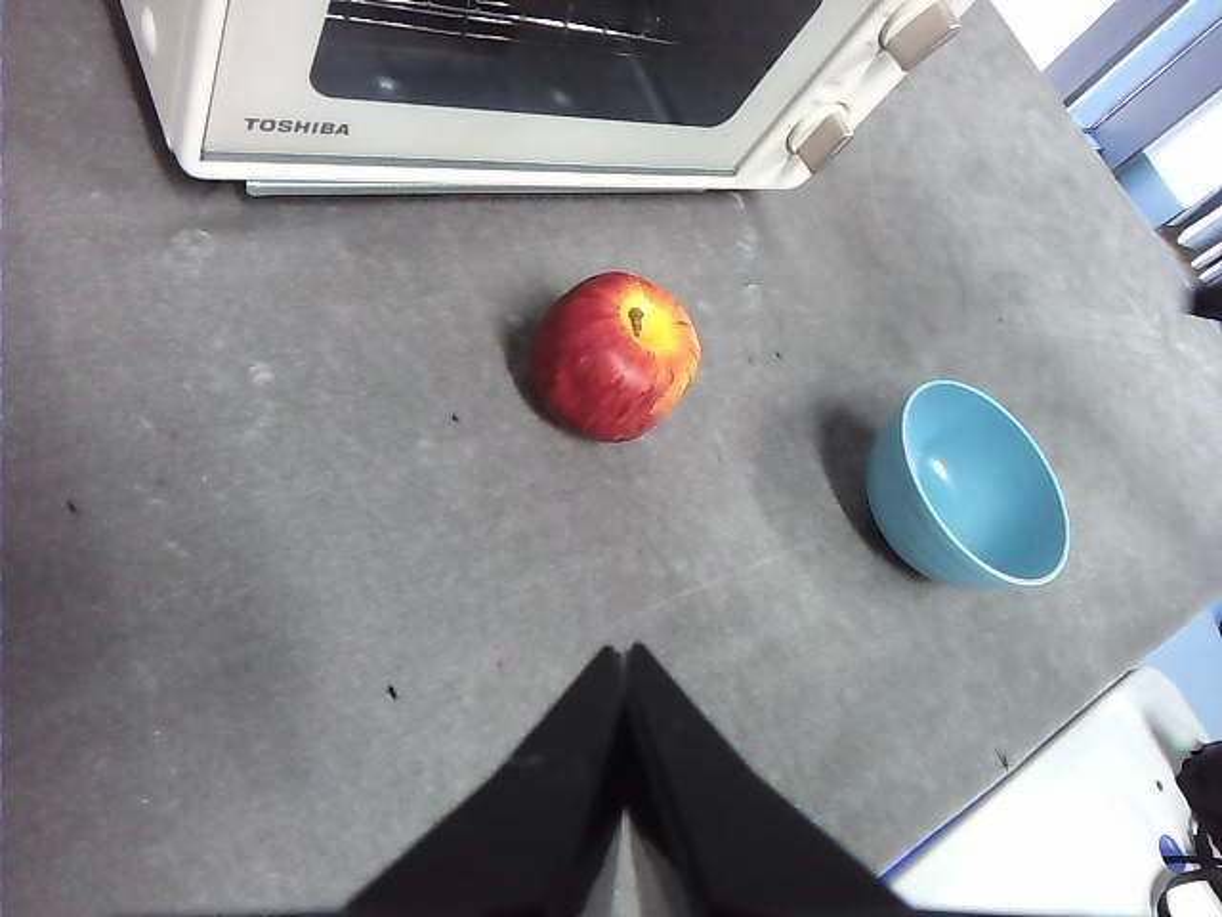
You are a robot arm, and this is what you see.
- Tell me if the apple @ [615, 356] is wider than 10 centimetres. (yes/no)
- No
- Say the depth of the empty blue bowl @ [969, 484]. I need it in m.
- 0.524 metres
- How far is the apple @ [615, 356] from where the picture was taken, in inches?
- 14.6 inches
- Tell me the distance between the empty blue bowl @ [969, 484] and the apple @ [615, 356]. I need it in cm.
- 26.8 centimetres
